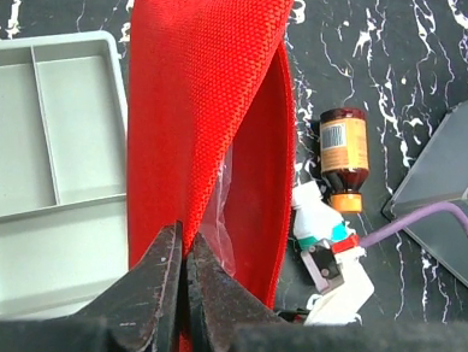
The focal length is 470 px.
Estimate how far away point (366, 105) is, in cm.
50.6
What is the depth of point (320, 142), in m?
0.485
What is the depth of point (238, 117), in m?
0.119
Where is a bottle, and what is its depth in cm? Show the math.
Location: (344, 125)
Endpoints: (342, 107), (347, 212)
Apparent span = sqrt((347 - 342)^2 + (212 - 107)^2) = 105 px
Actual span ≈ 10.0 cm
Depth = focal length * actual span / apparent span = 470 * 10.0 / 105 = 44.8 cm
